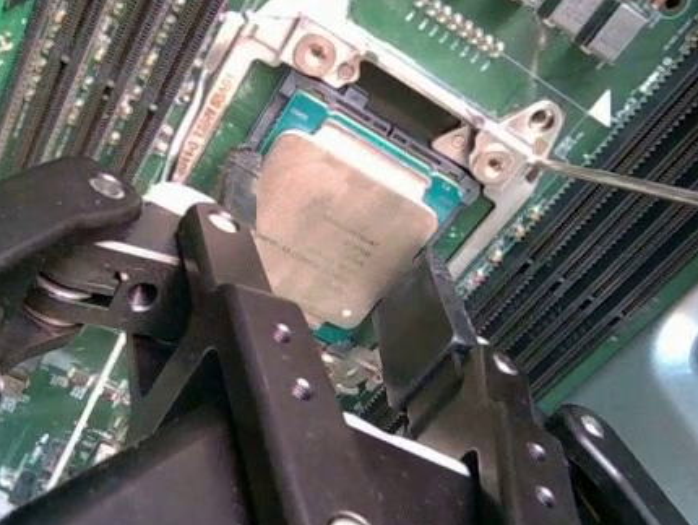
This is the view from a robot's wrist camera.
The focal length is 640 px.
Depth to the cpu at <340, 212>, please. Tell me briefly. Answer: Somewhere near 14.6 cm.
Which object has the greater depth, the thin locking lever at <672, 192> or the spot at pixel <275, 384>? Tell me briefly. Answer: It would be the thin locking lever at <672, 192>.
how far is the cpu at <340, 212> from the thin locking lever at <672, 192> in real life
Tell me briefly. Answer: 6.5 cm or so.
